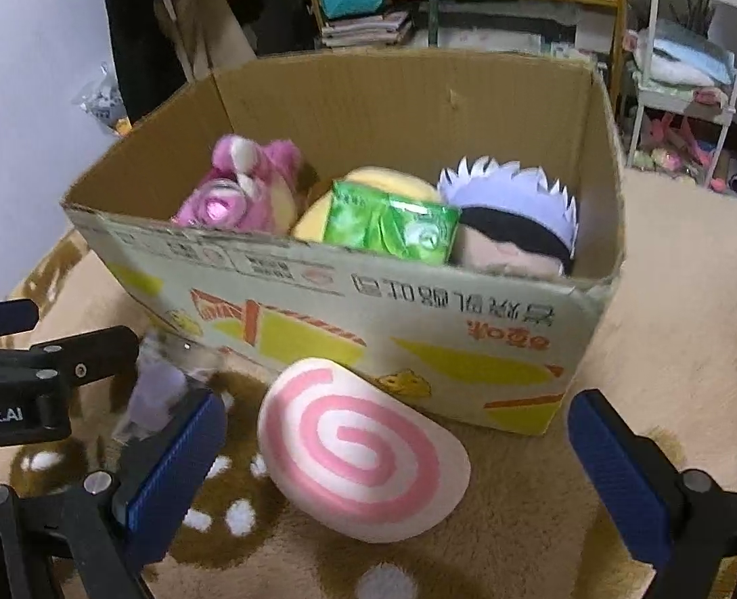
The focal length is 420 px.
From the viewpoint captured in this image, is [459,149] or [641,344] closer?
[641,344]

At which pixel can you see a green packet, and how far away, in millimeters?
(393, 224), 160 millimeters

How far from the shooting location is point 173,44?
0.802 m

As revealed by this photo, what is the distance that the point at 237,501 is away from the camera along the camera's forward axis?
18.4 cm

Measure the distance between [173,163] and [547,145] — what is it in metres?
0.226

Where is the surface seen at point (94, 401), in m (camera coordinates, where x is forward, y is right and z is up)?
(0.231, -0.184, -0.070)

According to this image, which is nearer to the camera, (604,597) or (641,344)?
(604,597)

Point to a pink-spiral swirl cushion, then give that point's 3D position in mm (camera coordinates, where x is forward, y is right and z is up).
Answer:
[359,454], at (138, -4, -54)

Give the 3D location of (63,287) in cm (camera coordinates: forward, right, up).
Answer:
(32.5, -29.4, 0.6)

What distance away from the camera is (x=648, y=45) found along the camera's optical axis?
0.484 m

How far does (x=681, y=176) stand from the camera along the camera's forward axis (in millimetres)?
689

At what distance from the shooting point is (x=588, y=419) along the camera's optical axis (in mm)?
89

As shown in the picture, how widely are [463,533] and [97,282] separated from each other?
0.331 meters

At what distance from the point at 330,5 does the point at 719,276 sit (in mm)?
908

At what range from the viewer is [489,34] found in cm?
75.9

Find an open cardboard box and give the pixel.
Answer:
(373, 305)

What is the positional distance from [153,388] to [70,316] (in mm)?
150

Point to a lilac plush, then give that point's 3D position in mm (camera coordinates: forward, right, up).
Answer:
[156, 386], at (220, -125, -52)

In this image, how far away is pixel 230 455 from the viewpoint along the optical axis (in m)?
0.200

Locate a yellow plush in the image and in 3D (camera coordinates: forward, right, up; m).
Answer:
(397, 180), at (0.198, 0.014, 0.058)

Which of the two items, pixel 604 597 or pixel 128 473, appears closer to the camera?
pixel 128 473

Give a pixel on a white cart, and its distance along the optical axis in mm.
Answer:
[691,48], 489 mm

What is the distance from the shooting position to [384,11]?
0.767 metres
